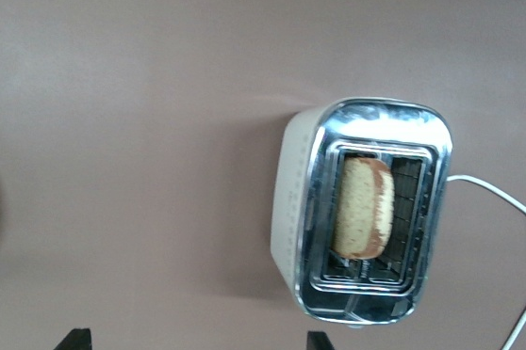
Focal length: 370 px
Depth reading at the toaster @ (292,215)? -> 41.6 centimetres.
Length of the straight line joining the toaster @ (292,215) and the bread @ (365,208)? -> 8.6 centimetres.
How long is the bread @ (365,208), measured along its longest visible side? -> 10.1 centimetres.
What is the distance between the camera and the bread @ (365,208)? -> 35.5 centimetres.
